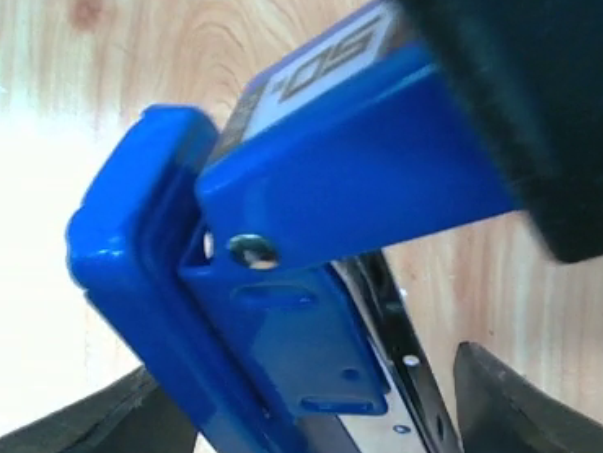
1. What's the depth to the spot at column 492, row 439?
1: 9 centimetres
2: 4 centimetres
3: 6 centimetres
1
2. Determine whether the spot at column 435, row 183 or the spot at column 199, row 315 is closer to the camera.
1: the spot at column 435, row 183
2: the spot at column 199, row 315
1
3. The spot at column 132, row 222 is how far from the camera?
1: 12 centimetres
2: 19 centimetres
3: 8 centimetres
3
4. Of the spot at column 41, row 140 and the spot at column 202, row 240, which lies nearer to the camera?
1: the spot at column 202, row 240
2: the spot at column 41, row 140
1
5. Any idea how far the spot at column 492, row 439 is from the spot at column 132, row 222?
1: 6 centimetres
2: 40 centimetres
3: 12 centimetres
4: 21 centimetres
1
